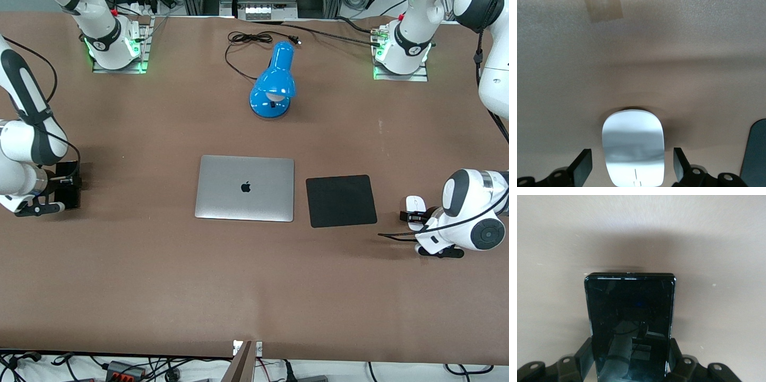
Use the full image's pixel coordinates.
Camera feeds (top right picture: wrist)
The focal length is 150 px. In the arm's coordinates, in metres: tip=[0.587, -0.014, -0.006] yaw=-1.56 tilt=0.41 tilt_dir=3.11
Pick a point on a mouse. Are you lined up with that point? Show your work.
Mouse: pixel (633, 143)
Going straight down, the gripper lands at: (633, 152)
Offset right in the picture ≈ 0.002 m
Offset up in the picture ≈ 0.021 m
Picture right, in the arm's axes = (cos(yaw), sin(yaw)) = (cos(-1.56), sin(-1.56)) = (0.011, -1.000)
Picture up, in the arm's axes = (-sin(yaw), cos(yaw)) = (1.000, 0.011)
Move = offset right × picture right + offset up × picture up = 0.002 × (0.011, -1.000) + 0.021 × (1.000, 0.011) = (0.021, -0.002) m
Target = tip + move = (0.587, -0.014) + (0.021, -0.002) = (0.608, -0.016) m
Length of the move = √(0.021² + (-0.002)²) = 0.021 m
Lined up (within 0.02 m)? 0.021 ≥ 0.02, so no
